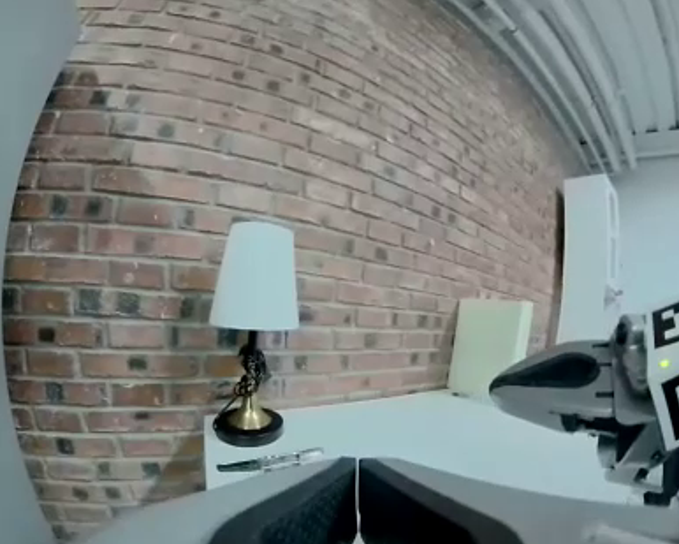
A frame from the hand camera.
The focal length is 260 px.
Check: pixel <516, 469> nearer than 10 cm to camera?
No

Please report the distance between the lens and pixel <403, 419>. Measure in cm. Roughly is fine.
55 cm

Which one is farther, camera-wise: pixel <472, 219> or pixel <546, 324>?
Pixel <546, 324>

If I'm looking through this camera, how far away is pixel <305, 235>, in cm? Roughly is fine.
62 cm

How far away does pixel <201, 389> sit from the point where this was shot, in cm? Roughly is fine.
48 cm

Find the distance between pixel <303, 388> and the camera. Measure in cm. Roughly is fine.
59 cm

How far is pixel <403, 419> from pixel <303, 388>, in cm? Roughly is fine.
25 cm

